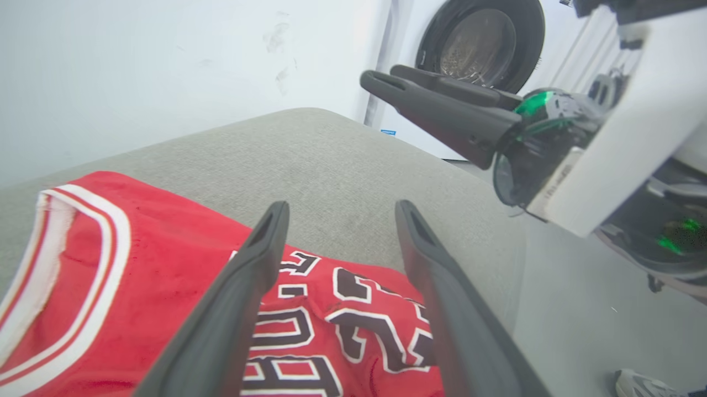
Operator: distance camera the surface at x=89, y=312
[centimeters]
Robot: Looks like 15.2 centimeters.
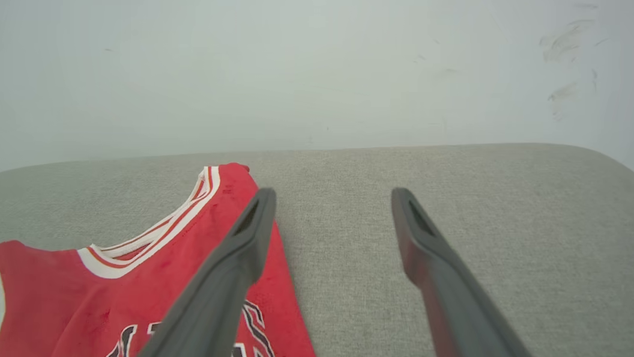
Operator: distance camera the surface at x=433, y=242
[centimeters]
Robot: Looks like 7.8 centimeters.
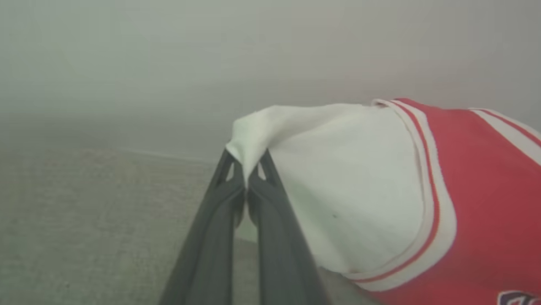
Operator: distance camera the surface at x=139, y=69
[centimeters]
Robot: Looks like 28.3 centimeters.
